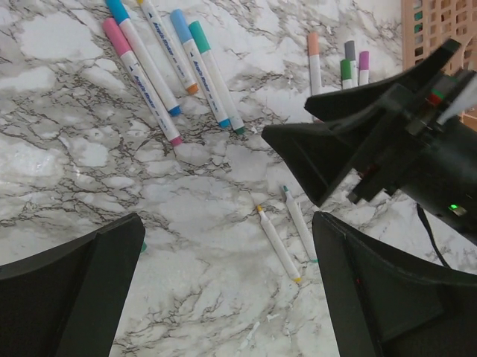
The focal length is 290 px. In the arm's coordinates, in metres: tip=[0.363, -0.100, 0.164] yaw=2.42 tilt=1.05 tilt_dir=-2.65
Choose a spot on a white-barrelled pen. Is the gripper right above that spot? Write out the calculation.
White-barrelled pen: pixel (267, 226)
Going straight down, the gripper lands at: (149, 212)
Error right in the picture ≈ 0.134 m
Error up in the picture ≈ -0.019 m
Picture right, in the arm's axes = (cos(yaw), sin(yaw)) = (cos(2.42), sin(2.42)) = (-0.751, 0.661)
Picture up, in the arm's axes = (-sin(yaw), cos(yaw)) = (-0.661, -0.751)
Move = error right × picture right + error up × picture up = 0.134 × (-0.751, 0.661) + (-0.019) × (-0.661, -0.751) = (-0.088, 0.103) m
Target = tip + move = (0.363, -0.100) + (-0.088, 0.103) = (0.275, 0.003) m
Length of the move = √((-0.088)² + 0.103²) = 0.135 m
Lined up (within 0.02 m)? 0.135 ≥ 0.02, so no
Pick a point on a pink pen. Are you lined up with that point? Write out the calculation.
Pink pen: pixel (112, 29)
Going straight down, the gripper lands at: (149, 212)
Error right in the picture ≈ -0.040 m
Error up in the picture ≈ 0.161 m
Picture right, in the arm's axes = (cos(yaw), sin(yaw)) = (cos(2.42), sin(2.42)) = (-0.751, 0.661)
Picture up, in the arm's axes = (-sin(yaw), cos(yaw)) = (-0.661, -0.751)
Move = error right × picture right + error up × picture up = -0.040 × (-0.751, 0.661) + 0.161 × (-0.661, -0.751) = (-0.076, -0.147) m
Target = tip + move = (0.363, -0.100) + (-0.076, -0.147) = (0.287, -0.247) m
Length of the move = √((-0.076)² + (-0.147)²) = 0.165 m
Lined up (within 0.02 m)? 0.165 ≥ 0.02, so no
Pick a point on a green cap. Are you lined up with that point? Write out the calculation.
Green cap: pixel (196, 29)
Going straight down, the gripper lands at: (149, 212)
Error right in the picture ≈ 0.039 m
Error up in the picture ≈ 0.185 m
Picture right, in the arm's axes = (cos(yaw), sin(yaw)) = (cos(2.42), sin(2.42)) = (-0.751, 0.661)
Picture up, in the arm's axes = (-sin(yaw), cos(yaw)) = (-0.661, -0.751)
Move = error right × picture right + error up × picture up = 0.039 × (-0.751, 0.661) + 0.185 × (-0.661, -0.751) = (-0.152, -0.113) m
Target = tip + move = (0.363, -0.100) + (-0.152, -0.113) = (0.211, -0.213) m
Length of the move = √((-0.152)² + (-0.113)²) = 0.189 m
Lined up (within 0.02 m)? 0.189 ≥ 0.02, so no
